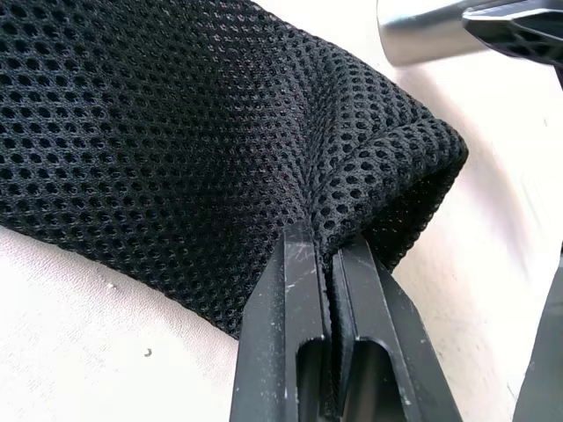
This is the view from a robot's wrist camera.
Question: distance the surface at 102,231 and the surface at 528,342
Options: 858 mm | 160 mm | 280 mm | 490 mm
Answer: 280 mm

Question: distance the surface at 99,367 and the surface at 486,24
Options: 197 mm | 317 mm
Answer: 197 mm

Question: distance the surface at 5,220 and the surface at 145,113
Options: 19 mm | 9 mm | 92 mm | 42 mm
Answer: 42 mm

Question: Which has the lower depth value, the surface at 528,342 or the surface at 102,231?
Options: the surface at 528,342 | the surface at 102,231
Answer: the surface at 102,231

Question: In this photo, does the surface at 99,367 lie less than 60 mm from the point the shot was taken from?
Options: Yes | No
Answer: No

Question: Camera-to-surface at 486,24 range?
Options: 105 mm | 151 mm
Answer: 151 mm

